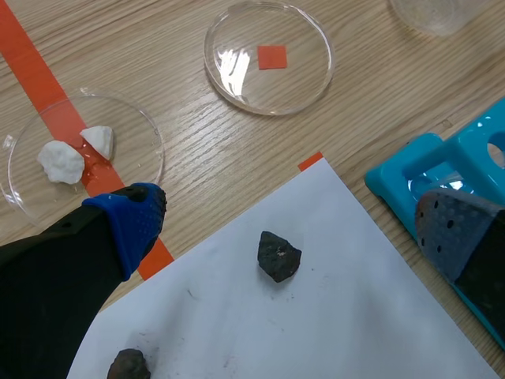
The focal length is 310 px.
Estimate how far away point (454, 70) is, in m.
0.237
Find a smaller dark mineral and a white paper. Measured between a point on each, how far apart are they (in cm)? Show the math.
Smaller dark mineral: at (278, 257), depth ≈ 17.4 cm
White paper: at (355, 316), depth ≈ 18.2 cm
Difference in the image plane ≈ 5.9 cm
Depth difference = 18.2 − 17.4 = 0.8 cm
Distance = √(difference in the image plane² + depth difference²) = √(5.9² + 0.8²) = 6.0 cm
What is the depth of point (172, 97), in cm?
20.5
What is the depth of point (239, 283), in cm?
18.0
